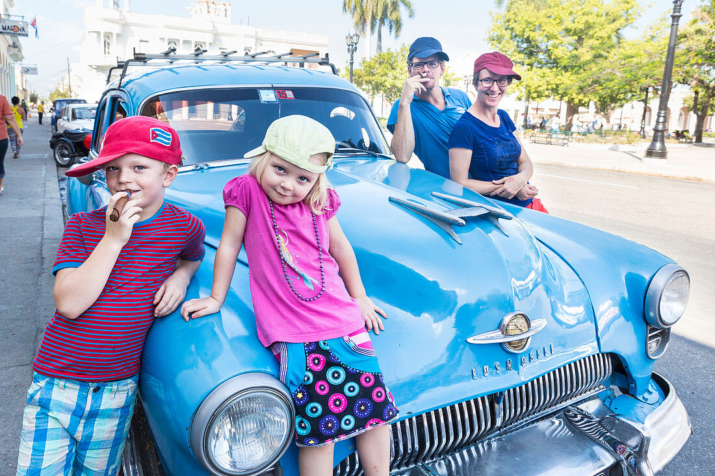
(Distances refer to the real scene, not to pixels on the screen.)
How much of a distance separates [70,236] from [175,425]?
71cm

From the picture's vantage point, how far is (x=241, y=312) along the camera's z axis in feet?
5.81

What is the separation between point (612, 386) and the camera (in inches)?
91.7

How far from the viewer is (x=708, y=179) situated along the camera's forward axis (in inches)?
540

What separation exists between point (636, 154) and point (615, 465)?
2272 cm

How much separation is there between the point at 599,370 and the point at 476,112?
1.75 metres

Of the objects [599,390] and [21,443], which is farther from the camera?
[599,390]

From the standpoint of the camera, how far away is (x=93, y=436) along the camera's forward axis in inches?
69.0

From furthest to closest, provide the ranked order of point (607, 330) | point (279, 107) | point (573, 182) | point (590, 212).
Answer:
point (573, 182)
point (590, 212)
point (279, 107)
point (607, 330)

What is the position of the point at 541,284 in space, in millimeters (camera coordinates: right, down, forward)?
(719, 183, 2117)

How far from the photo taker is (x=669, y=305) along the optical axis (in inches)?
91.9

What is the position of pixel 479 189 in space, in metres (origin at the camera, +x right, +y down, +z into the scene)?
(0.75, -0.29, 3.32)

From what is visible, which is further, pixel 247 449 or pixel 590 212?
pixel 590 212

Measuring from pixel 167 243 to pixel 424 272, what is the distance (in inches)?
36.2

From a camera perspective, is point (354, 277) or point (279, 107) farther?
point (279, 107)

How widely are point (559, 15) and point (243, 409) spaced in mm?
38078

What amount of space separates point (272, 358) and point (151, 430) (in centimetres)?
45

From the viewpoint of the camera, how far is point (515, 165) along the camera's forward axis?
3.51 meters

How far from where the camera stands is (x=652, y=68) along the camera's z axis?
29641mm

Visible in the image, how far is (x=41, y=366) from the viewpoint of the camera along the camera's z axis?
5.72 feet

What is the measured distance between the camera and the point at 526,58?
3703 centimetres

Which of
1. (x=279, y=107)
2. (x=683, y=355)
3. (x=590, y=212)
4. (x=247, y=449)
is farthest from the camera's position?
(x=590, y=212)

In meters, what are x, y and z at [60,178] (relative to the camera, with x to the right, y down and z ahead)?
(-6.14, -1.24, 11.22)
